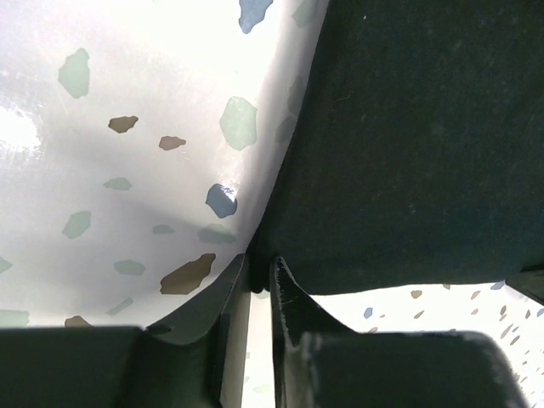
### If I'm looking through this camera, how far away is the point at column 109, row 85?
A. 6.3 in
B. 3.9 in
B. 3.9 in

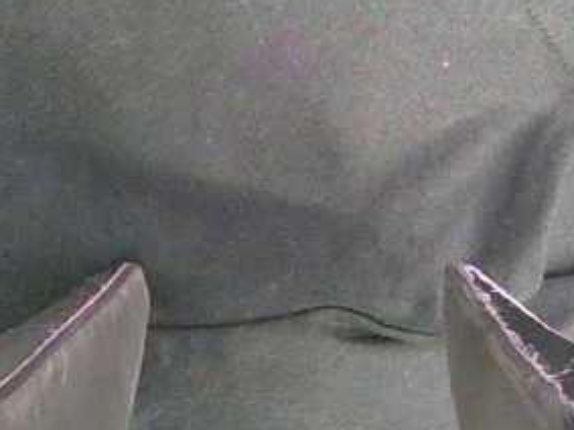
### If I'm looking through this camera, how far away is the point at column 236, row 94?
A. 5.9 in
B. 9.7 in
A. 5.9 in

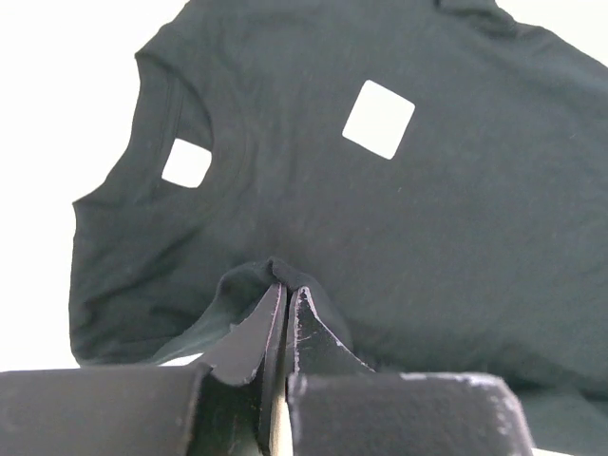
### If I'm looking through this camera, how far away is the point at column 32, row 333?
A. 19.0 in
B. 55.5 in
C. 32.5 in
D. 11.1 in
D. 11.1 in

